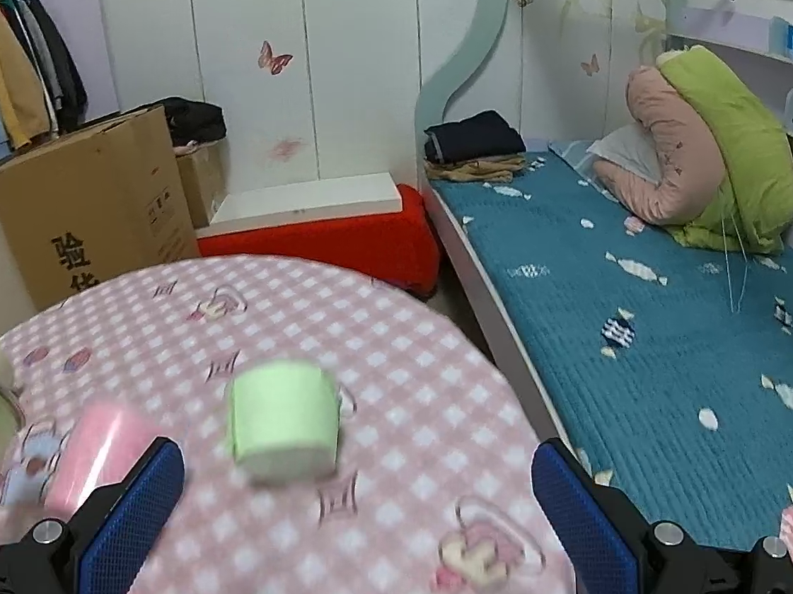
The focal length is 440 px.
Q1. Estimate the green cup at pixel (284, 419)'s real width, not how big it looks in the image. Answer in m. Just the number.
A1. 0.057

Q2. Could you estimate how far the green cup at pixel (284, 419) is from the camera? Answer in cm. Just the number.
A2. 20.1

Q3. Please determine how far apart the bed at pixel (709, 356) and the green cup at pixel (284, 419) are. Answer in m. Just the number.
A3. 0.812

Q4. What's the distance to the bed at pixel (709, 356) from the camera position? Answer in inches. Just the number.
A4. 24.3

